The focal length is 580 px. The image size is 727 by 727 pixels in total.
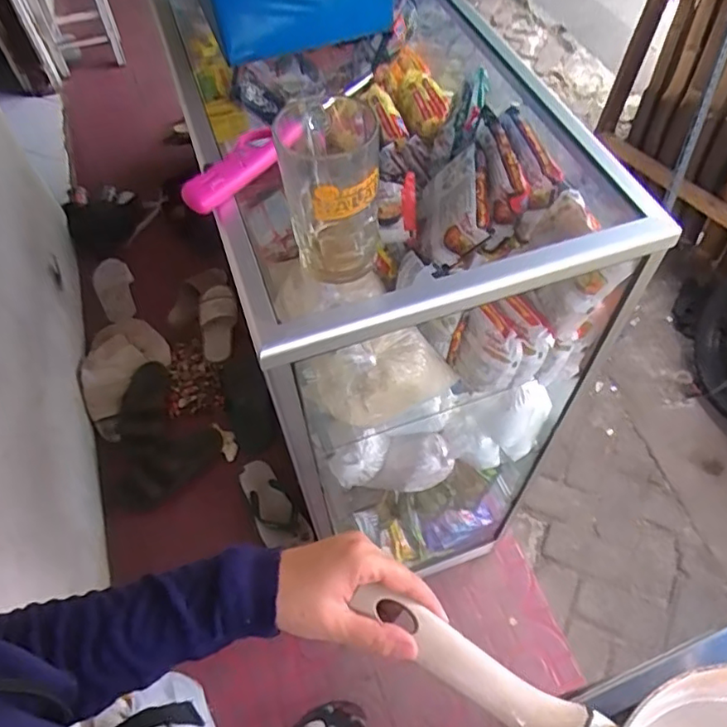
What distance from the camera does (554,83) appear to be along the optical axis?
2.07m

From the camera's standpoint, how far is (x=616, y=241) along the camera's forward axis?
495 mm

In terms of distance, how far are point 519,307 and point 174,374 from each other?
110.0 centimetres

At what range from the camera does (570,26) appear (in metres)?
2.10

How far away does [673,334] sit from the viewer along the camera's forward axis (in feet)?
5.21

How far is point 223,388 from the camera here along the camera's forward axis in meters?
1.49

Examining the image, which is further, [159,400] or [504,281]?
[159,400]

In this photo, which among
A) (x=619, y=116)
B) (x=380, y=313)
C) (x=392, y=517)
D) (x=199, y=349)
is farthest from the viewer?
(x=619, y=116)

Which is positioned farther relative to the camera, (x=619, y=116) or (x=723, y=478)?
(x=619, y=116)

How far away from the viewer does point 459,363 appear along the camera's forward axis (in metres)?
0.67

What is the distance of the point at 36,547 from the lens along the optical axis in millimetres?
1025

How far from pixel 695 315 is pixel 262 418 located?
3.849 ft

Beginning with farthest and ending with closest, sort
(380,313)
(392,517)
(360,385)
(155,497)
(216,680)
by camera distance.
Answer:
1. (155,497)
2. (216,680)
3. (392,517)
4. (360,385)
5. (380,313)

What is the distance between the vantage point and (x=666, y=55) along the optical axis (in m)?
1.72

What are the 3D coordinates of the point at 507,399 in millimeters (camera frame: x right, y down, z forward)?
(184, 46, 740)

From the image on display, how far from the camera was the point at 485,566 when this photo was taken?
4.080ft

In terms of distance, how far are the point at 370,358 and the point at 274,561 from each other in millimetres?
239

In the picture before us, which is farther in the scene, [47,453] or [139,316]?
[139,316]

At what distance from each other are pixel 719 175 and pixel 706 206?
0.08 meters

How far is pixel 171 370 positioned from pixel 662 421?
4.184ft

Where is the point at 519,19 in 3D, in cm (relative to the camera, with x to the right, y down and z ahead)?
(57.1, -125.9, 212.3)

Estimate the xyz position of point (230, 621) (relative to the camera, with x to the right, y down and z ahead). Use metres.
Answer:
(-0.084, 0.163, 0.366)

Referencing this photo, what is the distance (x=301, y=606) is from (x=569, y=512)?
117.4 centimetres
